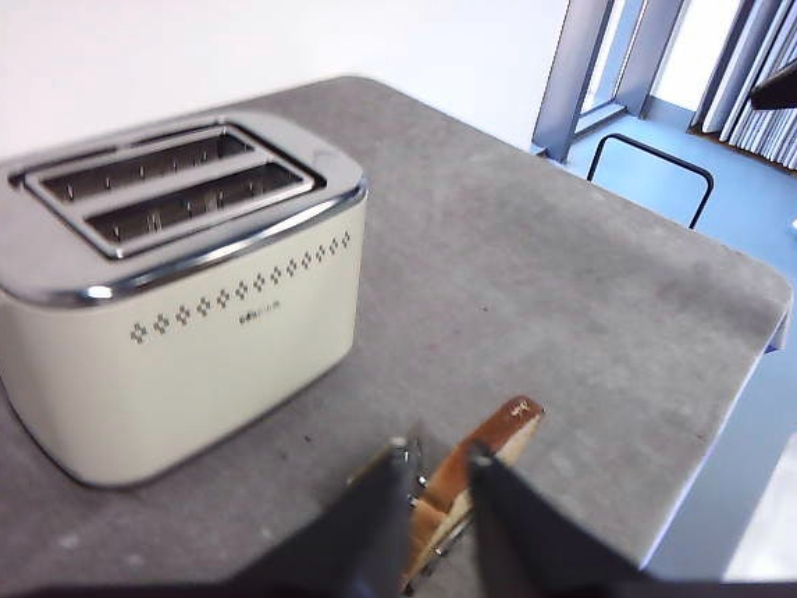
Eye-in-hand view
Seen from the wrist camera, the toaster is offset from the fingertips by 14.8 centimeters left.
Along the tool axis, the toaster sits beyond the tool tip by 23.1 centimeters.
